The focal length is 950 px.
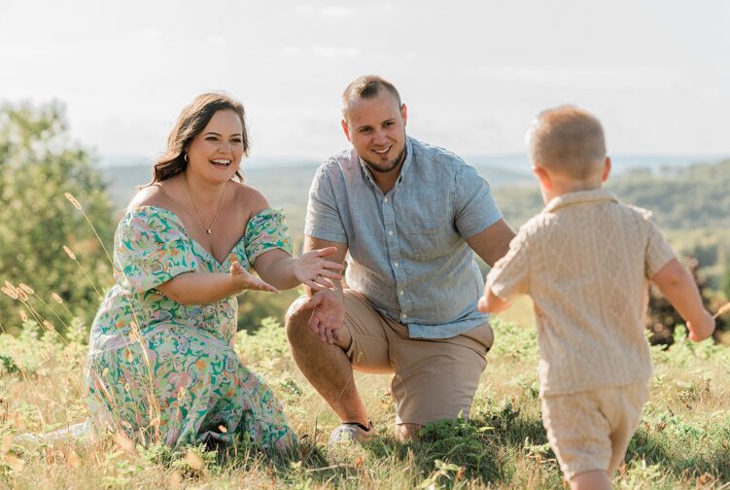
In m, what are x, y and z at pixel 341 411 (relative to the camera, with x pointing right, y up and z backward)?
(-0.14, -0.97, -5.51)

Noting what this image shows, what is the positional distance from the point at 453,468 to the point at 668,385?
2.81 meters

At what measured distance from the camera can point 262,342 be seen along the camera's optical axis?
7732 millimetres

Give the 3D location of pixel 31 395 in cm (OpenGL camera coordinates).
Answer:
(-216, -97, -618)

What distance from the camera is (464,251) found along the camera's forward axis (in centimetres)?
589

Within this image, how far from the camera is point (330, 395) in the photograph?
5576 mm

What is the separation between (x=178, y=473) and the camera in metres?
3.90

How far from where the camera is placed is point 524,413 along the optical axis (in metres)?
5.67

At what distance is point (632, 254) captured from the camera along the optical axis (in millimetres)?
3513

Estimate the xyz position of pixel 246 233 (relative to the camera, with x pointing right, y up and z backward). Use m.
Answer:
(-0.68, 0.06, -5.48)

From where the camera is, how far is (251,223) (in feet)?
18.0

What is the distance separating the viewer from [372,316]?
19.3 feet

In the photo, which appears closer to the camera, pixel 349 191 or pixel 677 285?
pixel 677 285

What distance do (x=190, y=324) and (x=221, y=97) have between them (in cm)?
128

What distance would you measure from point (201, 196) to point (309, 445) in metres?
1.55

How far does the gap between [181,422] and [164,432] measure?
0.38 feet

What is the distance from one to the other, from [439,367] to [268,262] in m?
1.23

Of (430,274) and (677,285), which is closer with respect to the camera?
(677,285)

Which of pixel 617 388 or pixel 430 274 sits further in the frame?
pixel 430 274

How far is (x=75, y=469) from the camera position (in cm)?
428

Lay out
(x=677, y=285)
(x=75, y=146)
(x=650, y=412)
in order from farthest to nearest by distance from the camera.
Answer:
(x=75, y=146), (x=650, y=412), (x=677, y=285)

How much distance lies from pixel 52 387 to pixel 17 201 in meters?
27.0

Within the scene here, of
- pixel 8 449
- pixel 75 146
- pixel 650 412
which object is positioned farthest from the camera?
pixel 75 146
